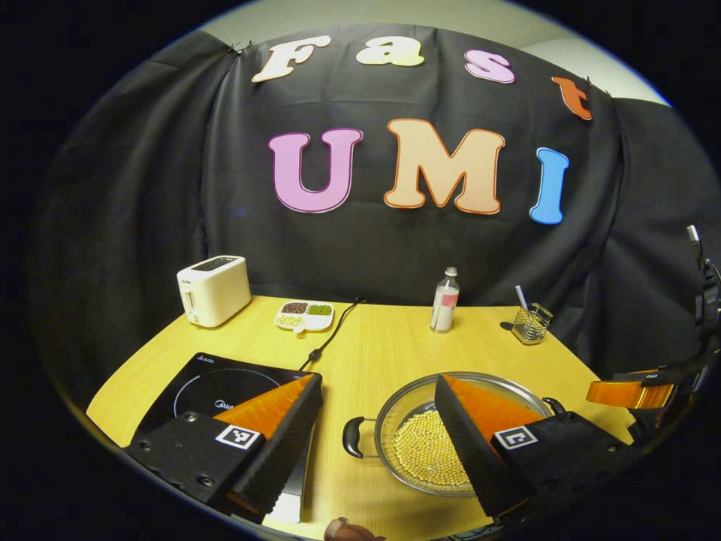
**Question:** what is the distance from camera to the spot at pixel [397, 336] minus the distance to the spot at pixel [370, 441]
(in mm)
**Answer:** 298 millimeters

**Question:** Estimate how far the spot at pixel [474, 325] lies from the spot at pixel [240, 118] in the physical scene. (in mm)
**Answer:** 1094 millimeters

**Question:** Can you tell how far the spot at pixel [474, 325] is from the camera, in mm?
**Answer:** 608 millimeters

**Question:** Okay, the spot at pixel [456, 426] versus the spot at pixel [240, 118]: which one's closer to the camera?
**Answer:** The spot at pixel [456, 426]

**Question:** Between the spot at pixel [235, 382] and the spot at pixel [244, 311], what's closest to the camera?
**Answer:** The spot at pixel [235, 382]

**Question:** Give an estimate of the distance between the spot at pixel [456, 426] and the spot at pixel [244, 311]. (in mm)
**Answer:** 683 millimeters

